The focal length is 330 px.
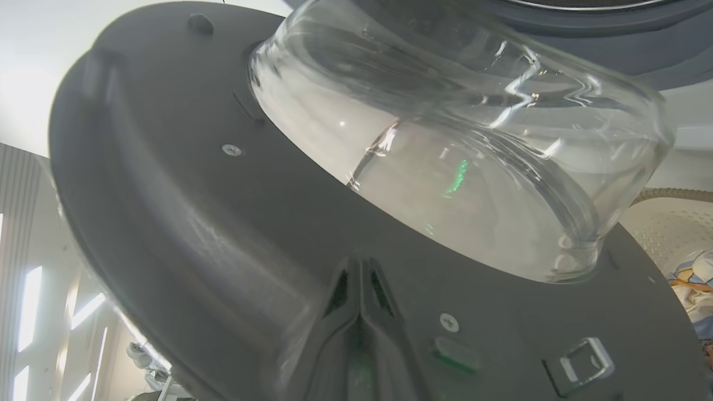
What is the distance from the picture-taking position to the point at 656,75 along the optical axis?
0.286 meters

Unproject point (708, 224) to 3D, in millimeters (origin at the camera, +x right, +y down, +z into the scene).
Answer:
(413, 26, 369)

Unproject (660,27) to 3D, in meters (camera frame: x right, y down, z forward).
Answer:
(0.274, -0.157, 0.302)

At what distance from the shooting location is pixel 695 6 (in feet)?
0.944

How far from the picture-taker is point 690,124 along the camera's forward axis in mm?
304

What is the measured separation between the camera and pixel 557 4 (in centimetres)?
34.9

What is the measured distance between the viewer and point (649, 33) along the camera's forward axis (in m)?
0.307

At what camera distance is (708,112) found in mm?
280

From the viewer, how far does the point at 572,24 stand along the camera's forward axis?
0.345 m

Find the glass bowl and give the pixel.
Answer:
(455,142)

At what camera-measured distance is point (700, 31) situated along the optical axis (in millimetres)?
273
